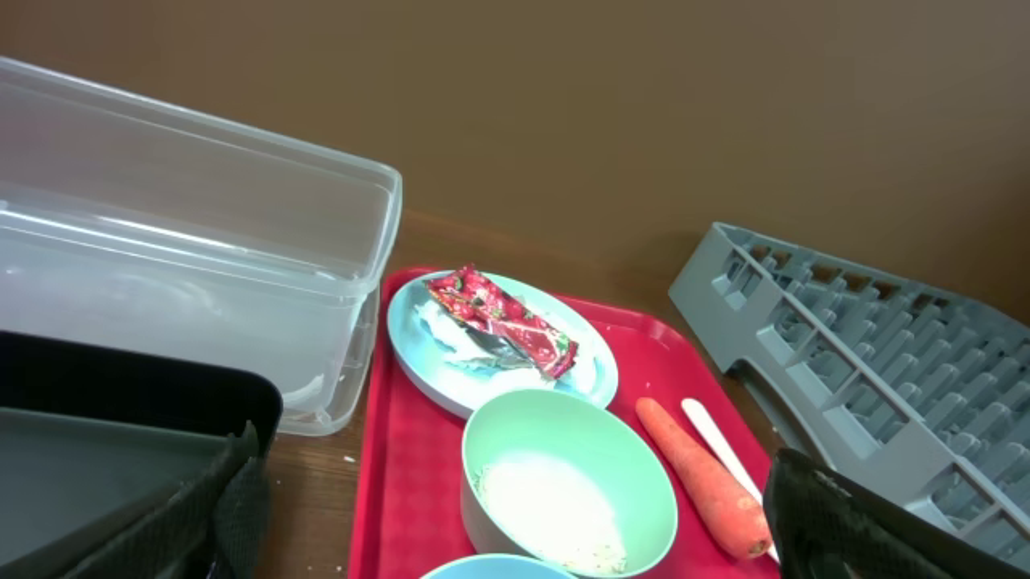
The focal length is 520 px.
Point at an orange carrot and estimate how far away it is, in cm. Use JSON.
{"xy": [728, 507], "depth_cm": 31.0}
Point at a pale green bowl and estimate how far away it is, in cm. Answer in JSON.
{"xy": [535, 420], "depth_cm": 31.2}
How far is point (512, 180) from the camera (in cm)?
57.5
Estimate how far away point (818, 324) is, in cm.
43.0
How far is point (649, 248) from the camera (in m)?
0.640
